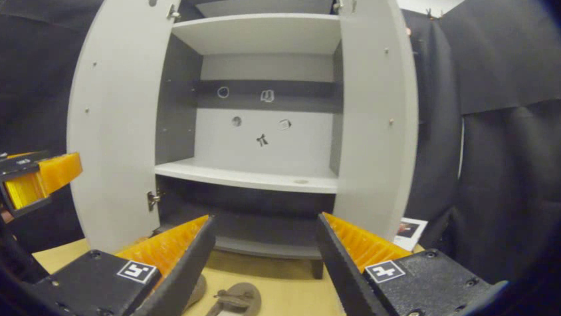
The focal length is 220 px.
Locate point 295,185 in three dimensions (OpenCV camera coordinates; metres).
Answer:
(0.032, 0.066, 0.447)

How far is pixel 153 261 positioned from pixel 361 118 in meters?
0.329

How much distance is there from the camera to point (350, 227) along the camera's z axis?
5.07 inches

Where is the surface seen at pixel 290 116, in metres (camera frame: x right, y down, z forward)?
(0.034, -0.158, 0.711)

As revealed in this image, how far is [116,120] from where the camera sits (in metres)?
0.336

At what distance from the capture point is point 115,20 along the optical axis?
0.783ft

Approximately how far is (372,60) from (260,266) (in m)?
0.621

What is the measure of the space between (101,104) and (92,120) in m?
0.041

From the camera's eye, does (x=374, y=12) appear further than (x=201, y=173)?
No

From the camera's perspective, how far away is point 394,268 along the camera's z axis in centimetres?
7.2

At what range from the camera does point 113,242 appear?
33.2 centimetres

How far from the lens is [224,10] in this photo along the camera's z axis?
54.5 cm

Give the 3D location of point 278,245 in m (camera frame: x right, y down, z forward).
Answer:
(0.000, 0.252, 0.499)

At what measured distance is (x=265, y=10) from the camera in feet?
1.805

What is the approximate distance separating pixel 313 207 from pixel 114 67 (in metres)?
0.729

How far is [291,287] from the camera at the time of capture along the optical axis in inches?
17.81

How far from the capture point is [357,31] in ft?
0.972

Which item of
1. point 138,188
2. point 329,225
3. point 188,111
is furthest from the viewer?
point 188,111

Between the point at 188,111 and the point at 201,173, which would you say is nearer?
the point at 201,173

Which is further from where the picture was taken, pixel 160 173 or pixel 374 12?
pixel 160 173

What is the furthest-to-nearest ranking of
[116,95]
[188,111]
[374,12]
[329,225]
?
[188,111], [116,95], [374,12], [329,225]

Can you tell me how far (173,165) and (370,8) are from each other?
626mm

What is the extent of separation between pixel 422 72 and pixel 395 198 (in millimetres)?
991
